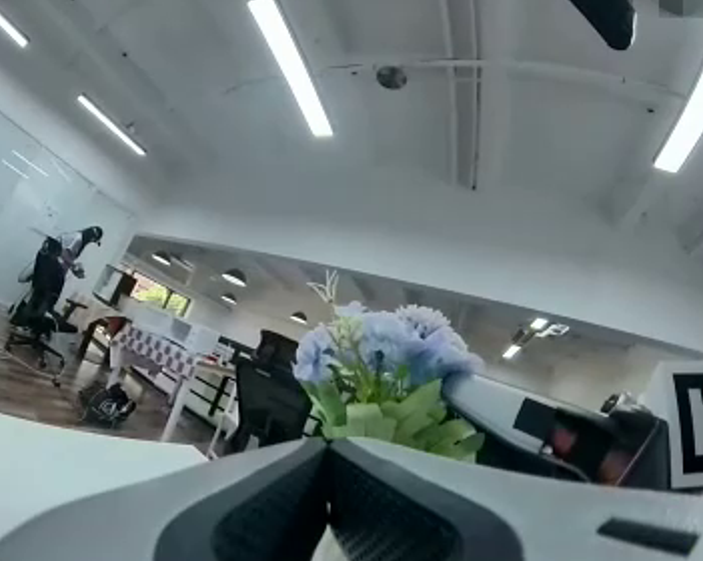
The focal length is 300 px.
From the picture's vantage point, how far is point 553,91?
2.087 m

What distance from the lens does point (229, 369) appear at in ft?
8.340

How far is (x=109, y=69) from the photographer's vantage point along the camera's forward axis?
10.095ft

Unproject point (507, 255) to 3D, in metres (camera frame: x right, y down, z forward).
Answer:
(1.643, -0.271, 3.034)

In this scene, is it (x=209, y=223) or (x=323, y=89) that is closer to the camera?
(x=323, y=89)

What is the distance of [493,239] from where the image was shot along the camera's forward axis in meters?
3.132

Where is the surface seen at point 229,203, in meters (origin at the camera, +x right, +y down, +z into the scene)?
(-1.890, -1.222, 4.445)

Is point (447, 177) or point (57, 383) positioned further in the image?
point (447, 177)

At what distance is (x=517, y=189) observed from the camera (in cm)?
323.9

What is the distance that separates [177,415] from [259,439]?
1.097 metres

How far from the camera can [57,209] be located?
3502 mm

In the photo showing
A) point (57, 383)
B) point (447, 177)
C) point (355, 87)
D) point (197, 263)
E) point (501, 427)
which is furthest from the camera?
point (197, 263)

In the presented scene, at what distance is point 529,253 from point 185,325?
3.518 m

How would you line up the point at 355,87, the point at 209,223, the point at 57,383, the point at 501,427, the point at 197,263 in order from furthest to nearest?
the point at 197,263 → the point at 209,223 → the point at 355,87 → the point at 57,383 → the point at 501,427

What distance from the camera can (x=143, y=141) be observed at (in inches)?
179.28

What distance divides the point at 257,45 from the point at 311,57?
0.637m

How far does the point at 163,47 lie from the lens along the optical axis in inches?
112.05

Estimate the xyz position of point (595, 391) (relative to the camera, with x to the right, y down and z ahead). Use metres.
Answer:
(4.943, 2.163, 5.029)

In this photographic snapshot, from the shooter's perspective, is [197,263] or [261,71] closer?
[261,71]

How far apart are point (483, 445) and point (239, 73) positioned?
13.558 feet

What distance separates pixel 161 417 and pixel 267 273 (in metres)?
3.511

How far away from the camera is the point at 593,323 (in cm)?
255.4

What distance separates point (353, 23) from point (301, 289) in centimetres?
420.9
